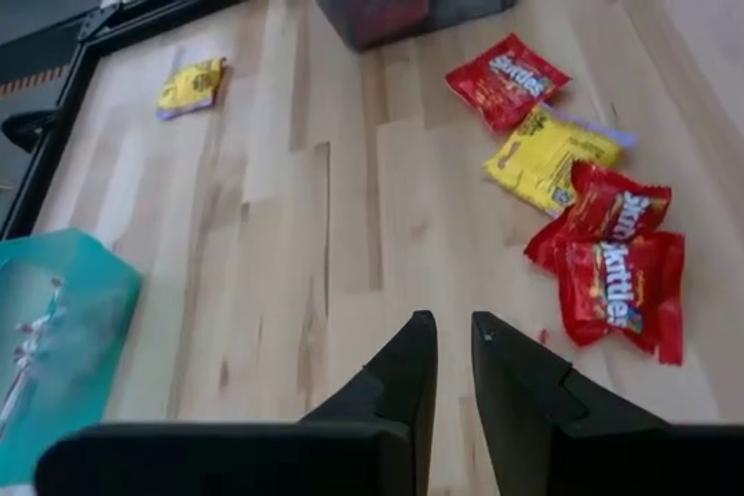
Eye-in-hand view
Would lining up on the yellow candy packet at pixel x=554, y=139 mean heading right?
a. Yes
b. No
a
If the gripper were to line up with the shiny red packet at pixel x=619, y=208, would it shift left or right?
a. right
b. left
a
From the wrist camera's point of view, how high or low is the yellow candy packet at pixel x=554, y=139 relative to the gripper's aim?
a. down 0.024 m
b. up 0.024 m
b
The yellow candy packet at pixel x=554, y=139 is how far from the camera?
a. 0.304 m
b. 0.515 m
a
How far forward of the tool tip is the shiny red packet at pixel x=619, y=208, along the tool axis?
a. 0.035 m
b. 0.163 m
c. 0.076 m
b
